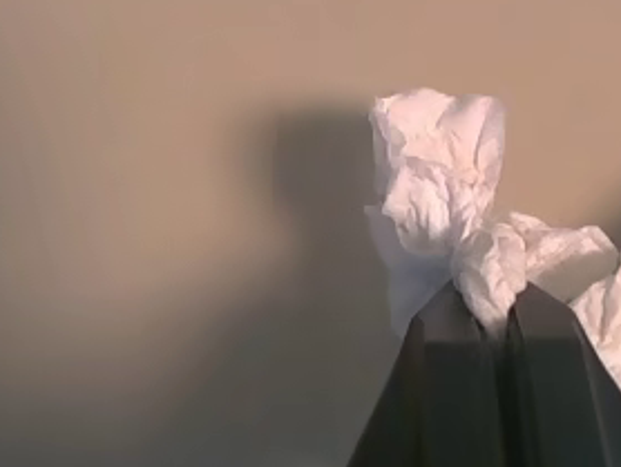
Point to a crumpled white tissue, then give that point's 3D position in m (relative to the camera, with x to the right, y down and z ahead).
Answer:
(443,182), at (0.020, -0.008, 0.130)

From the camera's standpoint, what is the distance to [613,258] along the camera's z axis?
13.1 cm

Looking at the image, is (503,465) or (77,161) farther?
(77,161)

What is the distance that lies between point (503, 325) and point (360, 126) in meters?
0.070

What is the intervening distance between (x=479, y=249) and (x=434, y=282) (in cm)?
1.0

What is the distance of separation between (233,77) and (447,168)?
0.056 meters

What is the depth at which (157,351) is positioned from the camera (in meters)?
0.150

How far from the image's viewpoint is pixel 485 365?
9.9 cm

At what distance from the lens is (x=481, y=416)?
9.1 centimetres

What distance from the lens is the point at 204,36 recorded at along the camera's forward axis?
6.86 inches

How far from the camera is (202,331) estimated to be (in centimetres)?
15.2

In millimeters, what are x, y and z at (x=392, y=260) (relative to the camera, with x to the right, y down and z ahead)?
(13, 4, 133)

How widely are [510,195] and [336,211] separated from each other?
0.035 meters

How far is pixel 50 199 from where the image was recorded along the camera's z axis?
157 millimetres

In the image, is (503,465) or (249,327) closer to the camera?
(503,465)

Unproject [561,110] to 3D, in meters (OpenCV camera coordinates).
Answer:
(0.053, -0.026, 0.180)

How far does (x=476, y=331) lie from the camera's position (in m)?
0.108
